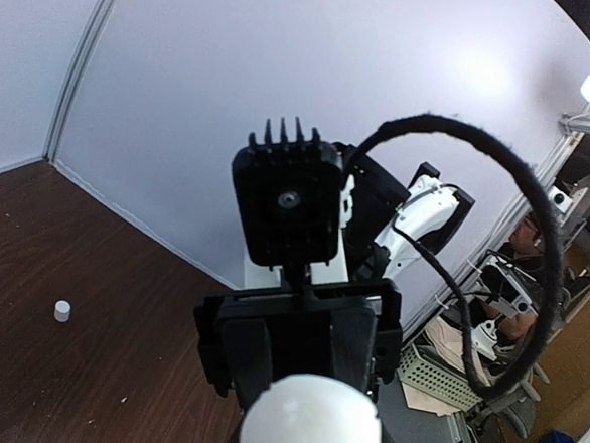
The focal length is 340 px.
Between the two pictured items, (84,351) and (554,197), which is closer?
(84,351)

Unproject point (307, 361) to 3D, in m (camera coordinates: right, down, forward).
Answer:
(0.005, 0.063, 0.144)

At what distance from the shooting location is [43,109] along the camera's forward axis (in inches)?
24.72

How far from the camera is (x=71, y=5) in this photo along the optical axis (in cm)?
51.8

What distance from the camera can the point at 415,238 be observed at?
36.0 centimetres

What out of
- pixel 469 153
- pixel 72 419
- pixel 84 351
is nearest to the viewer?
pixel 72 419

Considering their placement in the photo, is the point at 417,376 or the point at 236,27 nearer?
the point at 236,27

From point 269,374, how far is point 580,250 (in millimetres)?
4626

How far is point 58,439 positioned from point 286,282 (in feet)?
1.20

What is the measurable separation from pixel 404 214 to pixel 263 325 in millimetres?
258

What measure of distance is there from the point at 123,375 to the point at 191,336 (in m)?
0.15

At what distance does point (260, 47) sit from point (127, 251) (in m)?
0.48

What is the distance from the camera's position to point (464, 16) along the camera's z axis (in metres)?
0.53

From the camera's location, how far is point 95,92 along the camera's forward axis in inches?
26.62

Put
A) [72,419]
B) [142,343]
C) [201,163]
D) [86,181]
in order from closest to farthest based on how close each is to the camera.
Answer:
1. [72,419]
2. [142,343]
3. [201,163]
4. [86,181]

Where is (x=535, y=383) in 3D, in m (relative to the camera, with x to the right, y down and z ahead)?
(1.717, 1.144, 1.812)

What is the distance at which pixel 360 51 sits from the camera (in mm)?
588

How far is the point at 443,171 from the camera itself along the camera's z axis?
0.64m

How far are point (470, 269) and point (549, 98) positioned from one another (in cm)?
42.1

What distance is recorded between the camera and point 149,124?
687mm

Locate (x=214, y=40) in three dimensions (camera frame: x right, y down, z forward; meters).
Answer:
(-0.164, -0.368, 0.614)

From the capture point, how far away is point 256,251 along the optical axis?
0.13m

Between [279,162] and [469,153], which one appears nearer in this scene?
[279,162]
